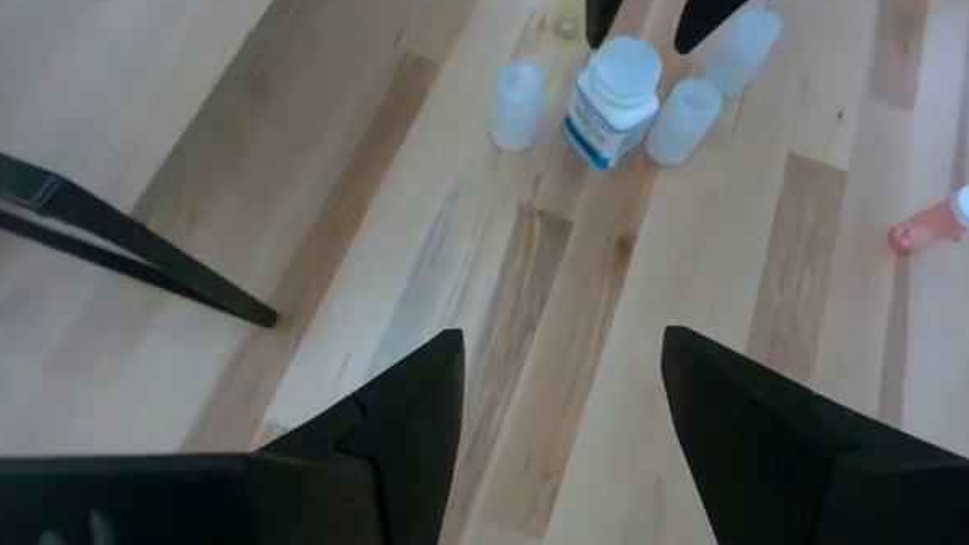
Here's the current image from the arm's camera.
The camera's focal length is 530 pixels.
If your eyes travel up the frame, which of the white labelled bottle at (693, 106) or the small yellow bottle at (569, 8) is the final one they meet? the small yellow bottle
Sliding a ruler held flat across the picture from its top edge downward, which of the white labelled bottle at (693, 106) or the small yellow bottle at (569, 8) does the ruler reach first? the small yellow bottle
